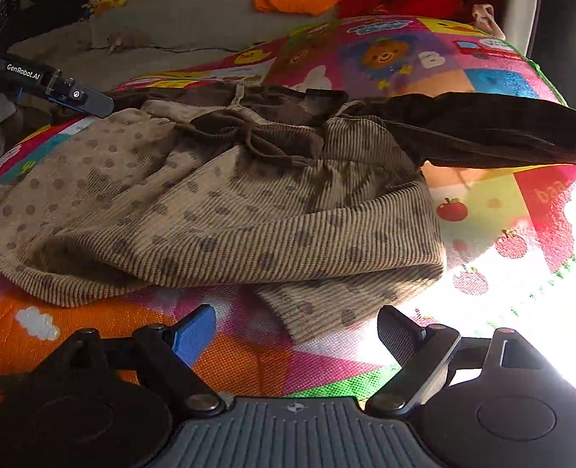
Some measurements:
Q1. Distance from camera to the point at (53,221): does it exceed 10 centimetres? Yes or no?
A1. yes

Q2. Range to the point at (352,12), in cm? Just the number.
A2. 87.4

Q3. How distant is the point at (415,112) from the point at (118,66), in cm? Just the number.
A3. 120.2

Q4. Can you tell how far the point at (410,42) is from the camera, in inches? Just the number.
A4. 17.3

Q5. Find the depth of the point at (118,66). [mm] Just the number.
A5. 1021

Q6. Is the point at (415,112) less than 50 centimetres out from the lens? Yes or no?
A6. yes

